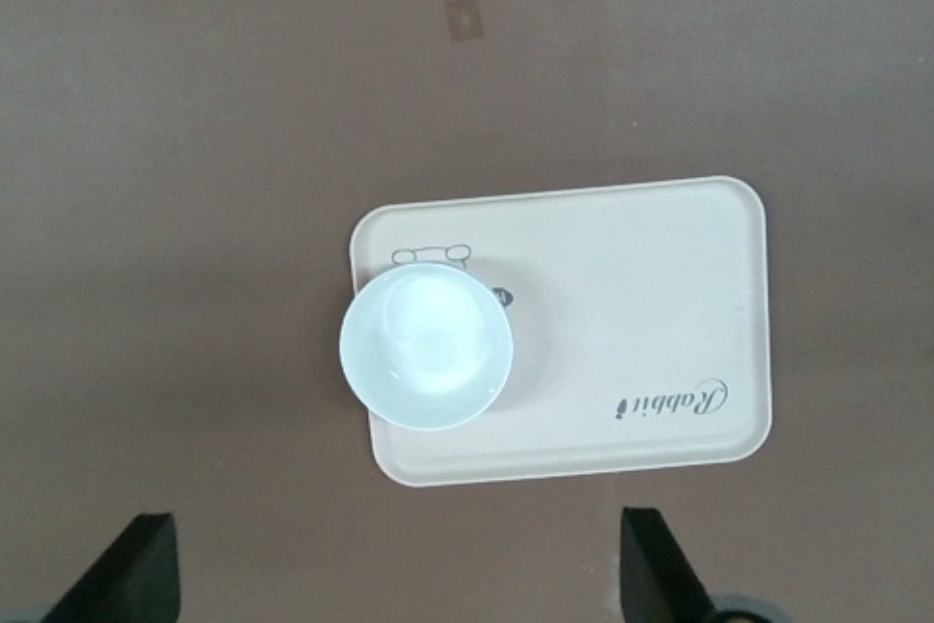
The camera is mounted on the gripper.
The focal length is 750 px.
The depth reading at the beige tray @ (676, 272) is fifty-six centimetres.
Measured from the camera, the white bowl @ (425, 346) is fifty-five centimetres away.
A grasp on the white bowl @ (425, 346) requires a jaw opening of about twelve centimetres.
